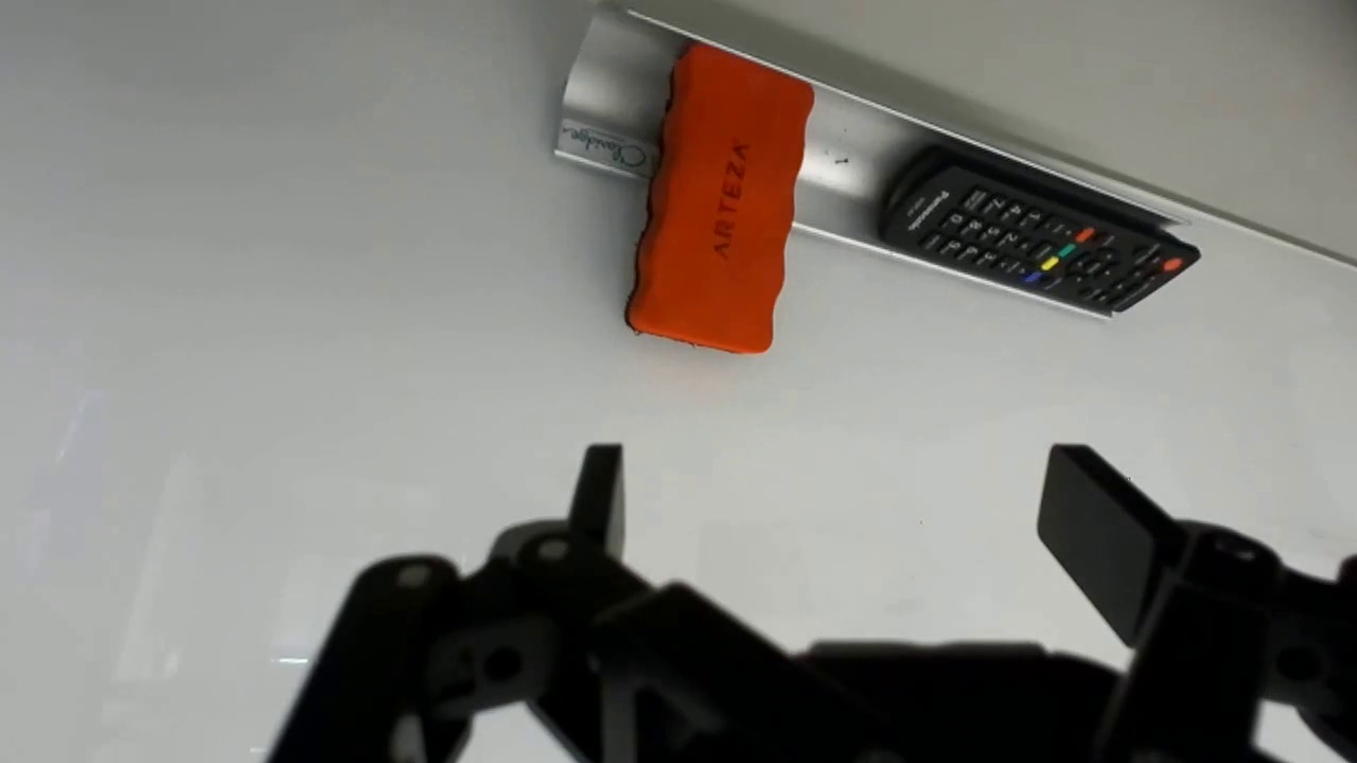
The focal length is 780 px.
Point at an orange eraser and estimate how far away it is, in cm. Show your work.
Location: (722, 200)
Endpoints: (695, 345), (750, 62)
Size in pixels = √((750 − 695)² + (345 − 62)²) = 288 px
Physical size ≈ 11.1 cm
Distance = focal length × physical size / size in pixels = 780 × 11.1 / 288 = 30.1 cm
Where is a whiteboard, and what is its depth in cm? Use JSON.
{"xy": [317, 372], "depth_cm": 28.4}
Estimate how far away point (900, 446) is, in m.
0.373
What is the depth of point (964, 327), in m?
0.394
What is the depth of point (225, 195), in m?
0.277
